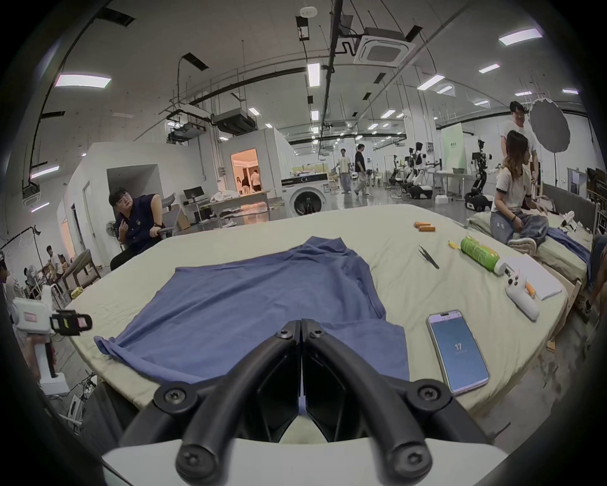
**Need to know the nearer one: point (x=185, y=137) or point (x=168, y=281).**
Point (x=168, y=281)

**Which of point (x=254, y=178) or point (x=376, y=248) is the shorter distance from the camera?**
Point (x=376, y=248)

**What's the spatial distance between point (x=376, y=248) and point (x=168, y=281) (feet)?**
Around 2.4 feet

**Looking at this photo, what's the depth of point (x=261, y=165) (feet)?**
Around 21.8 feet

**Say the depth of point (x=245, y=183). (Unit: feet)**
Around 23.4 feet

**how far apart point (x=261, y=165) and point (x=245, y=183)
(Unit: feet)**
Around 3.6 feet

